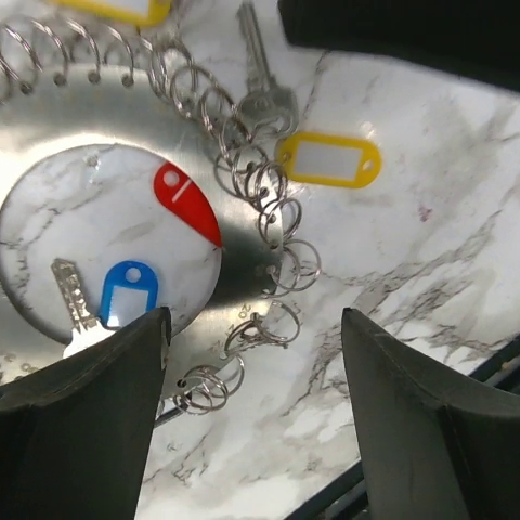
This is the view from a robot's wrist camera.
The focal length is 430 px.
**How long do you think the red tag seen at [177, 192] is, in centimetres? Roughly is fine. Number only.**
4

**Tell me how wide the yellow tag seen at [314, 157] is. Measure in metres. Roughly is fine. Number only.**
0.02

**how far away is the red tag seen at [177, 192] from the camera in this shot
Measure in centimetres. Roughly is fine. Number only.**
17

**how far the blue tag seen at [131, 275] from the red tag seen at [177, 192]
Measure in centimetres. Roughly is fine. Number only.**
4

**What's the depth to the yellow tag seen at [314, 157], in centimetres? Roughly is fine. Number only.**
19

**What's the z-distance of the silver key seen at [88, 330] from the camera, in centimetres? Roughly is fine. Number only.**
18

